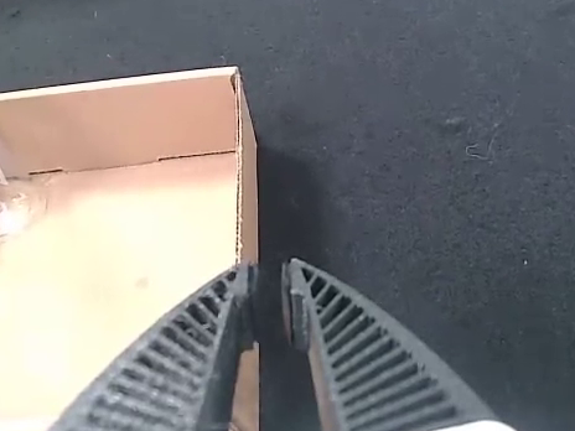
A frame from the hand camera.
In the comparison between the surface at x=447, y=181 and the surface at x=392, y=53, the closer to the camera is the surface at x=447, y=181.
The segment joining the surface at x=498, y=372 and the surface at x=493, y=217 has a length of 0.069 metres.
The nearer to the camera, of the surface at x=493, y=217 and the surface at x=501, y=89, is the surface at x=493, y=217.
From the viewpoint of this photo, the surface at x=151, y=235 is 0.265 metres away.
The surface at x=167, y=297 appears at a camera distance of 0.245 metres.
